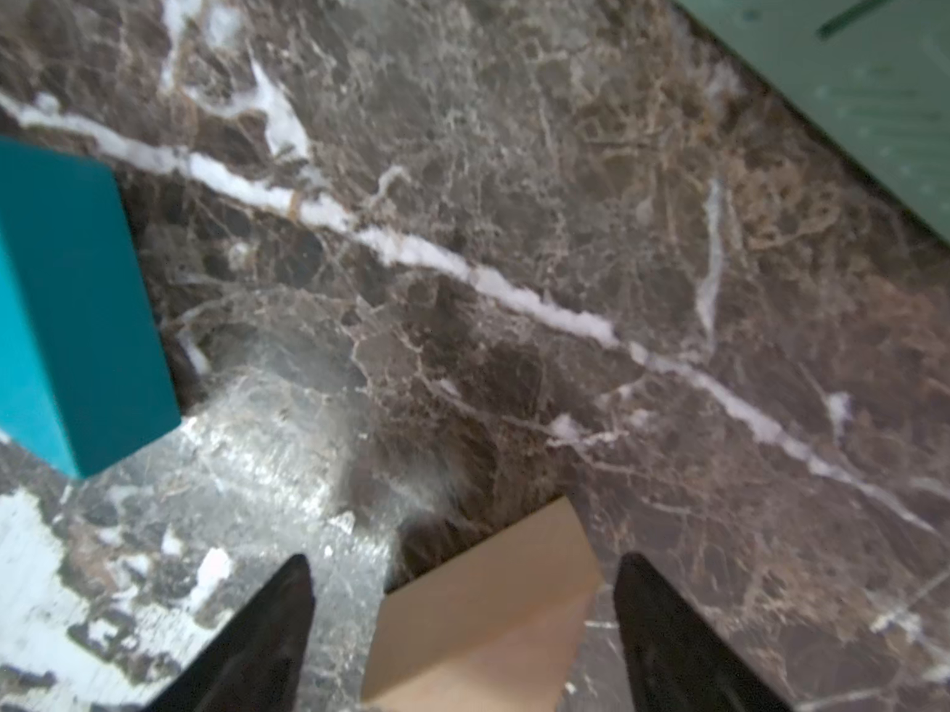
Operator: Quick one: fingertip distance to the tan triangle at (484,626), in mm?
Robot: 9
